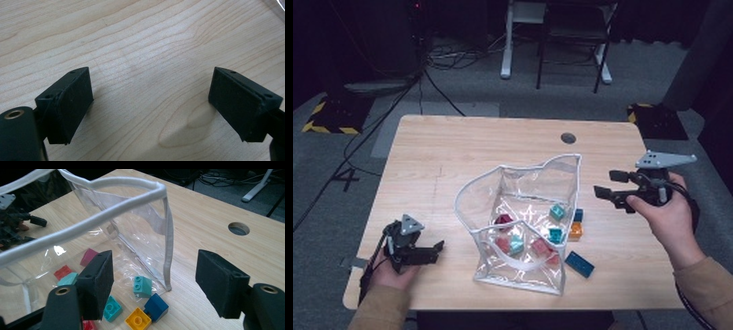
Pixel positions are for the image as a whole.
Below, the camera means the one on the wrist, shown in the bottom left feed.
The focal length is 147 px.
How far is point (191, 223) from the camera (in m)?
0.39
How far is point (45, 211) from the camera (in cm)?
49.0
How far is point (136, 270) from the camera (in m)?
0.32
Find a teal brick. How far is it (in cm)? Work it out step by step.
Location: (142, 286)
Edges: (142, 276), (142, 297)
Apparent span = 297 - 276 = 21 px
Physical span ≈ 3.9 cm
Distance from the camera = focal length · physical span / apparent span = 147 · 3.9 / 21 = 27.3 cm
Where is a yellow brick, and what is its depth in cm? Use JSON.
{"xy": [138, 320], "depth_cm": 24.0}
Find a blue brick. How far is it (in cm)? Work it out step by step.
Location: (156, 306)
Edges: (148, 300), (162, 315)
Apparent span = √((162 - 148)² + (315 - 300)²) = 21 px
Physical span ≈ 3.3 cm
Distance from the camera = focal length · physical span / apparent span = 147 · 3.3 / 21 = 23.1 cm
